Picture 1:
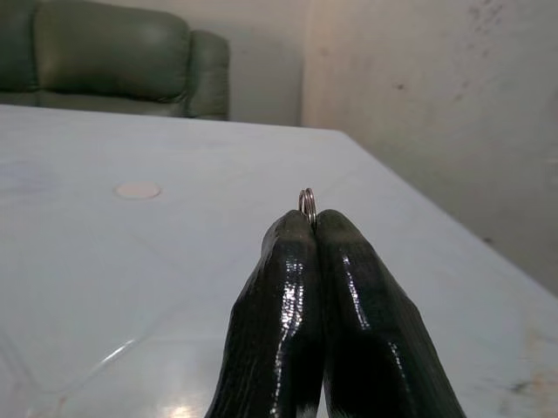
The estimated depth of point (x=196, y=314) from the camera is 9.1 inches.
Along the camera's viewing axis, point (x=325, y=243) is 3.0 inches out.
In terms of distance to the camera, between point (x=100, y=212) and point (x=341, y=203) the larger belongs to point (x=341, y=203).
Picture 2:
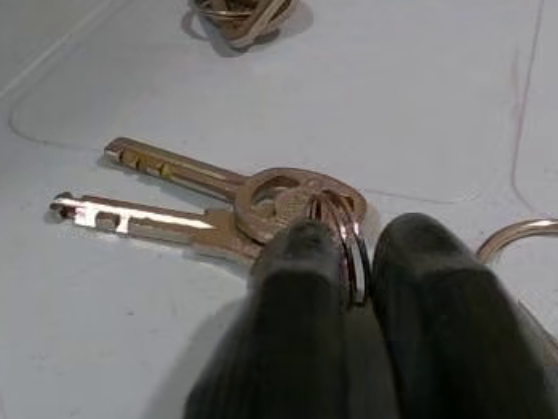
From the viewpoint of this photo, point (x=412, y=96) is 5.9 inches away.
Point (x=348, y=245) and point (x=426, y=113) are 1.6 inches apart.
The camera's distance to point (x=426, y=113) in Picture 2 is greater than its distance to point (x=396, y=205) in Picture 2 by 0.8 inches.
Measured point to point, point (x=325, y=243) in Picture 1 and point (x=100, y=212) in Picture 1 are 12.6 inches apart.
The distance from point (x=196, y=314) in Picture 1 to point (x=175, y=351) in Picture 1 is 1.2 inches.
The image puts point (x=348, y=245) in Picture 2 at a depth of 4.9 inches.
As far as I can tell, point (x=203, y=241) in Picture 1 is 12.3 inches from the camera.
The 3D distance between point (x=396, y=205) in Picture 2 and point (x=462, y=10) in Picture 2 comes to 3.2 inches.
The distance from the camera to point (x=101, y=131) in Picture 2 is 5.5 inches.
